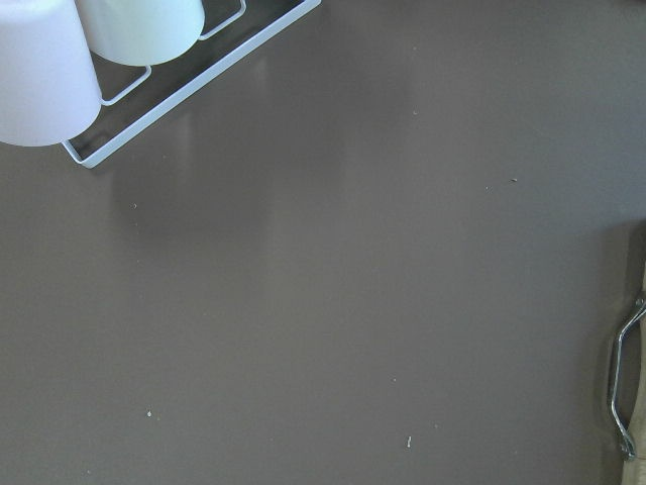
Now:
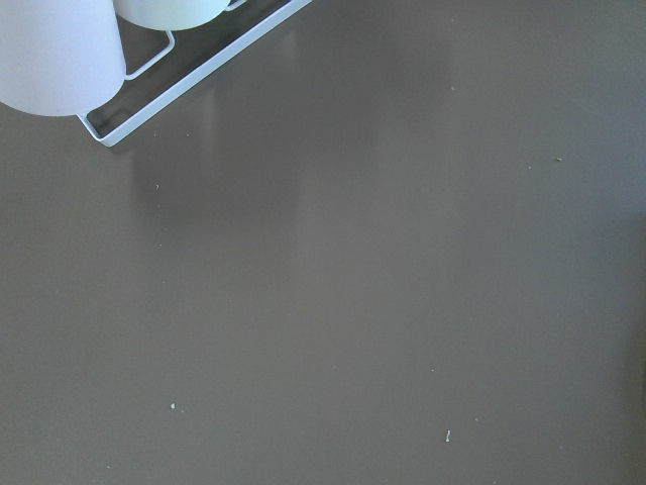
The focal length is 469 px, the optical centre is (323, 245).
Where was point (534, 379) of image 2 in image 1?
[490, 388]
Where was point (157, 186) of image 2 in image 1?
[135, 205]
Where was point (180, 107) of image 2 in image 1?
[157, 130]
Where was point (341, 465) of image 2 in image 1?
[308, 469]
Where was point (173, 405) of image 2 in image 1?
[149, 413]
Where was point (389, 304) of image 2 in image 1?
[354, 317]
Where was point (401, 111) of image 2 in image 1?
[366, 134]
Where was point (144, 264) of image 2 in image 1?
[123, 279]
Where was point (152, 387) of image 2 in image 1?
[130, 396]
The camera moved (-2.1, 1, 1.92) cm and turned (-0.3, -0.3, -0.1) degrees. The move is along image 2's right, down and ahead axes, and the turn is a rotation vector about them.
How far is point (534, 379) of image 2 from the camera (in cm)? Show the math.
Same point in image 1: (490, 388)
Lens distortion: small
With the camera's turn undone = (490, 388) rotated by (0.3, 0.3, 0.1) degrees = (492, 386)
Disparity in x = 492 - 534 = -42 px
Pixels from centre = 492 - 323 = 169 px
Depth = (focal length * move right - pixels from centre * move ahead) / disparity = (469 * (-2.1) - 169 * 1.92) / (-42) = (-984.9 - 324.48) / (-42) = -1309.38 / (-42) = 31.2 cm
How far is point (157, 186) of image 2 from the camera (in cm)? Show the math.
Same point in image 1: (135, 205)
Lens distortion: small
With the camera's turn undone = (135, 205) rotated by (0.3, 0.3, 0.1) degrees = (138, 202)
Disparity in x = 138 - 157 = -19 px
Pixels from centre = 138 - 323 = -185 px
Depth = (focal length * move right - pixels from centre * move ahead) / disparity = (469 * (-2.1) - (-185) * 1.92) / (-19) = (-984.9 - (-355.2)) / (-19) = -629.7 / (-19) = 33.1 cm
